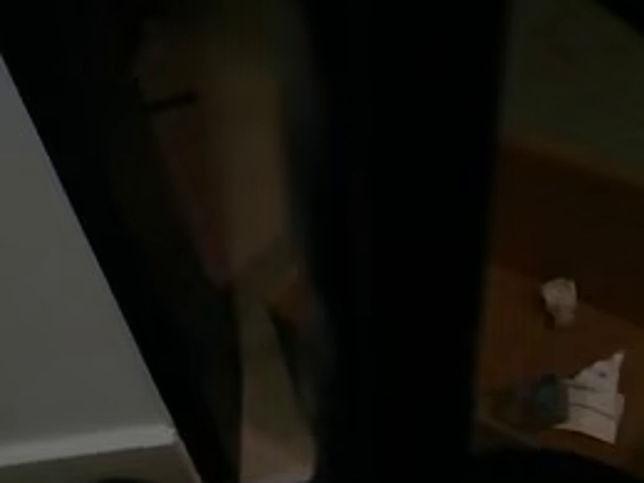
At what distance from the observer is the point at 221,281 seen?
1.109 m

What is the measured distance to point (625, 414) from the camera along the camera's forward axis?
89.9cm

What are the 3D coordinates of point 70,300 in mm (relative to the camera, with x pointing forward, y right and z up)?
(767, -190, -46)

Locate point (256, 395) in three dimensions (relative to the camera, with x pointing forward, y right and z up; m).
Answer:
(0.996, -0.066, -0.154)

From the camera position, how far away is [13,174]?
2.248 ft

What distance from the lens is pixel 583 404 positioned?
2.953 ft

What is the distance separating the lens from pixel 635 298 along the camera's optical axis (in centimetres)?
96.3

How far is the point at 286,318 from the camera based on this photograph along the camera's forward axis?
33.39 inches

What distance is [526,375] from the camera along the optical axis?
3.136 ft

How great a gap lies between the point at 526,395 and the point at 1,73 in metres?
0.535

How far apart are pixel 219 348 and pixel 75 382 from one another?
0.154 metres

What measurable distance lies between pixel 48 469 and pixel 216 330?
19.5cm

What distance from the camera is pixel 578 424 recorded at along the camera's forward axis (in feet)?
2.911

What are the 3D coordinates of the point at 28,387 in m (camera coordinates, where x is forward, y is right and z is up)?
(0.832, -0.242, -0.122)

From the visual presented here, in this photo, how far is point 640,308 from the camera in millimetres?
964
